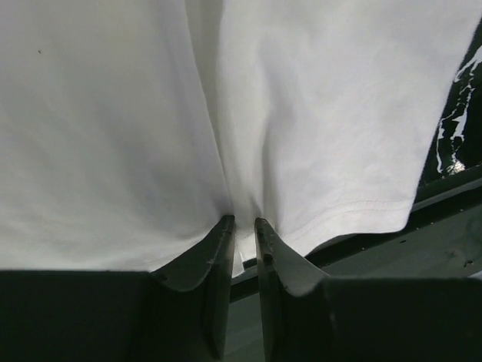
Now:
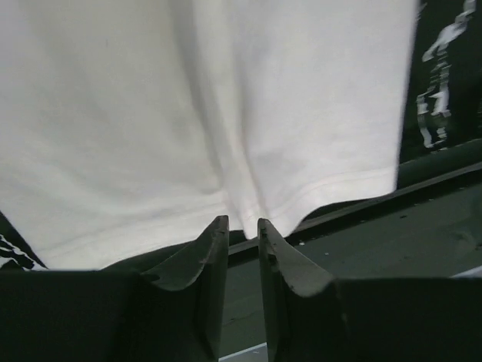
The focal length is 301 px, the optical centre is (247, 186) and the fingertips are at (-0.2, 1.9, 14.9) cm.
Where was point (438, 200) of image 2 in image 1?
[438, 223]
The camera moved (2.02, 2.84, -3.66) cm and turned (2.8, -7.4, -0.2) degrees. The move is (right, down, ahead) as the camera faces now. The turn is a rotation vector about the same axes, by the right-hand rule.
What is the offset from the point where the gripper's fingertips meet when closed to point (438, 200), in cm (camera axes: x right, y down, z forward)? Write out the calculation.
Same point in image 1: (438, 223)
Lens distortion: small
Corrected for the turn = (438, 223) rotated by (-2.8, 7.4, 0.2) degrees = (499, 243)
Disparity in x = 499 - 438 = 61 px
Pixels from centre = 499 - 247 = 252 px
Depth = (focal length * move right - pixels from centre * move ahead) / disparity = (301 * 2.02 - 252 * (-3.66)) / 61 = (608.02 - (-922.32)) / 61 = 1530.34 / 61 = 25.1 cm
Right of the camera ≈ 16.2 cm
Down from the camera ≈ 1.2 cm
Offset = (right, down, depth) - fingertips = (16.2, 1.2, 25.1) - (-0.2, 1.9, 14.9) = (16.4, -0.7, 10.2) cm
Is that point where the fingertips would close? no
